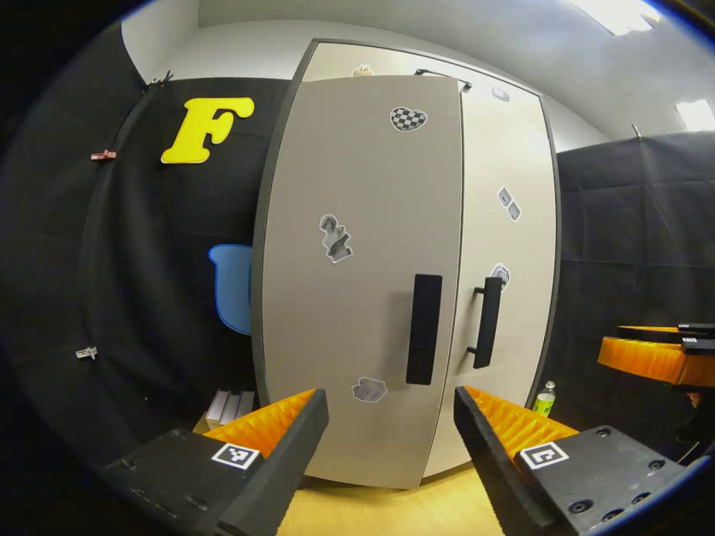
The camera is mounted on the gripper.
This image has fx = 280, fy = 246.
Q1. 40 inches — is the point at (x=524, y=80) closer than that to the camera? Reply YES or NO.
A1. NO.

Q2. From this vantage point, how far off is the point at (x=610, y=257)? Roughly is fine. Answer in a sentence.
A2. The z-distance from the camera to the point at (x=610, y=257) is 33 inches.

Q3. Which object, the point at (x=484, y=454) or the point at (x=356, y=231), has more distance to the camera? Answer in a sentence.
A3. Checking the point at (x=484, y=454) against the point at (x=356, y=231), the farther from the camera turns out to be the point at (x=356, y=231).

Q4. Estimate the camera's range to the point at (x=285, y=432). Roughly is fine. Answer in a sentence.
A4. The distance between the lens and the point at (x=285, y=432) is 4 inches.

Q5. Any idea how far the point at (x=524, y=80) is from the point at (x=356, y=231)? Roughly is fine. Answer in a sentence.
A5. Measured point to point, the point at (x=524, y=80) and the point at (x=356, y=231) are 101 inches apart.

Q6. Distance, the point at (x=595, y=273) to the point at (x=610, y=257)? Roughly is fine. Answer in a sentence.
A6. Measured point to point, the point at (x=595, y=273) and the point at (x=610, y=257) are 5 inches apart.

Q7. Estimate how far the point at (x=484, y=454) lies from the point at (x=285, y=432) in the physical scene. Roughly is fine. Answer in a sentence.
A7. Taking depth into account, the point at (x=285, y=432) and the point at (x=484, y=454) are 3 inches apart.

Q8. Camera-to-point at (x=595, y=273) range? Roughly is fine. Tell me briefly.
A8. The scene depth at the point at (x=595, y=273) is 35 inches.

